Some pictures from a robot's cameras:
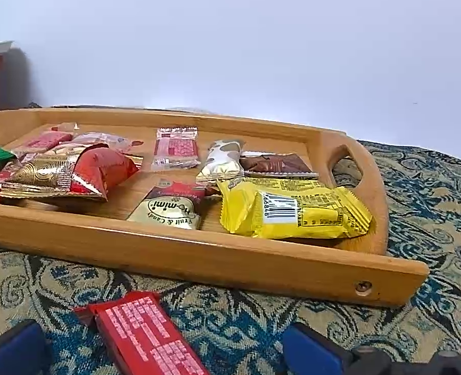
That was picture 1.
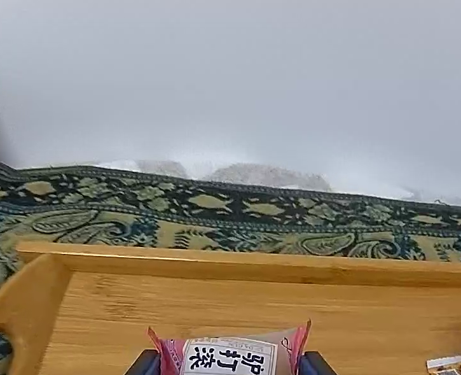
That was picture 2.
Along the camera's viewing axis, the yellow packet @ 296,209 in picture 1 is 7.8 in out.
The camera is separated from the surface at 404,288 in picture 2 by 12.8 in.
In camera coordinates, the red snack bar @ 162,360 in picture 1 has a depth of 4.8 in.
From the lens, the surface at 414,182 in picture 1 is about 14.2 in away.
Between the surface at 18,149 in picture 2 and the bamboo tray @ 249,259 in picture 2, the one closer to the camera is the bamboo tray @ 249,259 in picture 2.
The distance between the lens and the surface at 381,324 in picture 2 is 11.6 in.
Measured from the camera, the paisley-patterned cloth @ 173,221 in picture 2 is 15.8 in away.
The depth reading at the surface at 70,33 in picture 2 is 17.9 in.
